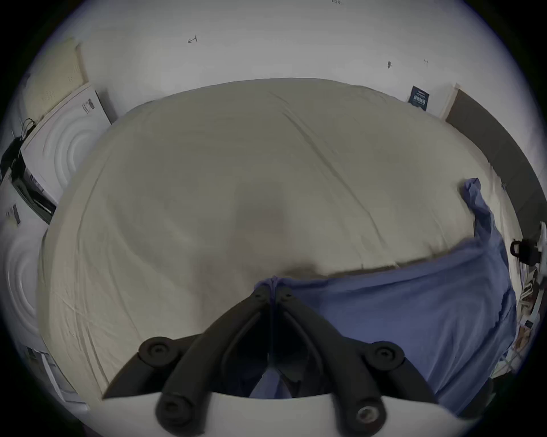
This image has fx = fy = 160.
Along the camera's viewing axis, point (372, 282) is one hundred thirteen millimetres out.
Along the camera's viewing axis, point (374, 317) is one hundred millimetres out.
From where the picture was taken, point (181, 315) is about one hundred two millimetres away.
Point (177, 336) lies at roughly ninety-three millimetres from the camera.
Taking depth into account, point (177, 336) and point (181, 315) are twenty millimetres apart.
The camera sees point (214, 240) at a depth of one hundred thirty-six millimetres.
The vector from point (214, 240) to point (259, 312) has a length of eighty millimetres.
